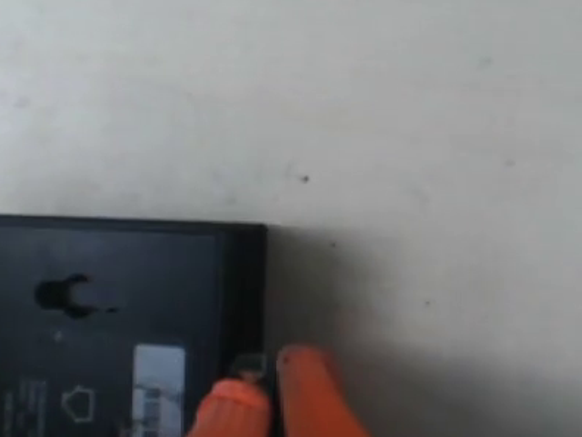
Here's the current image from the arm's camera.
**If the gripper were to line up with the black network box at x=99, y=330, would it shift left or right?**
Left

